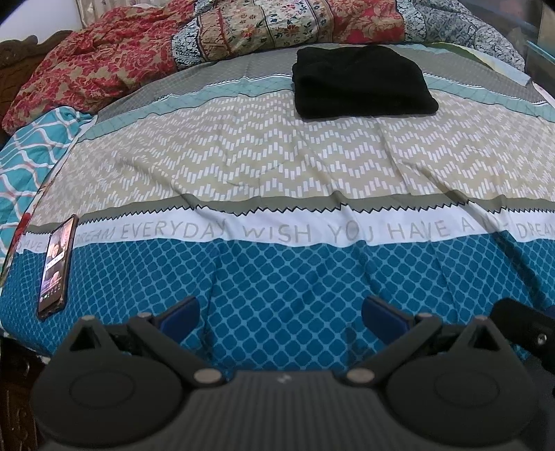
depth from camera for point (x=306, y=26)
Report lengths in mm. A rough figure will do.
514
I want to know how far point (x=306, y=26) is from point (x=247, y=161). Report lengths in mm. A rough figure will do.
525
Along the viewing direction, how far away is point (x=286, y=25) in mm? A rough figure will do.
510
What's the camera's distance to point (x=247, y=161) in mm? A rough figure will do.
307
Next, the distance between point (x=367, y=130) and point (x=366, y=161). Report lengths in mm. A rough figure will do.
62
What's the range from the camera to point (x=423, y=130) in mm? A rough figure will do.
292
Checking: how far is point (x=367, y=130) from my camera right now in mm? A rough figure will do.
304
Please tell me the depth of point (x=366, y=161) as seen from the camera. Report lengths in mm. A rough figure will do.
274
